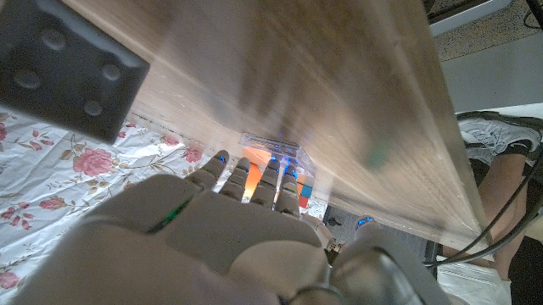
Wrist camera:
Depth reading at pixel (297, 45) (metres)? Roughly is fine. Use a full sentence.
=> The camera is separated from pixel (297, 45) by 0.07 m.
Say which is more distant from the camera: pixel (381, 174) or pixel (110, 63). Use a full sentence.
=> Comparing how far pixel (381, 174) and pixel (110, 63) are from the camera, the farther is pixel (381, 174).
What depth does the camera see pixel (234, 131) at (metres)? Roughly is fine. Use a full sentence.
=> Measured from the camera, pixel (234, 131) is 0.22 m away.
